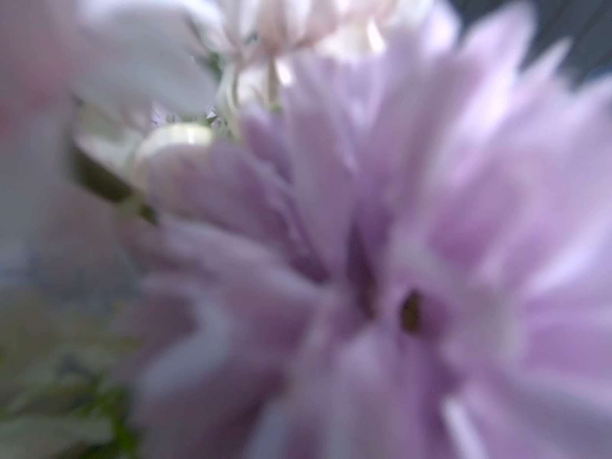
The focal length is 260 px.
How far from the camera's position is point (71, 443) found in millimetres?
60

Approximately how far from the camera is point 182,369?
0.052 metres

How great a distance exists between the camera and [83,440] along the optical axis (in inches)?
2.36

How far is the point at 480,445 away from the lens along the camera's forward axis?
4.7cm

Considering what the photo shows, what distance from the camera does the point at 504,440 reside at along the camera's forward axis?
0.153 feet

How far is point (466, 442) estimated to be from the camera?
0.047 metres

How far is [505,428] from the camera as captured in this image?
0.047 metres
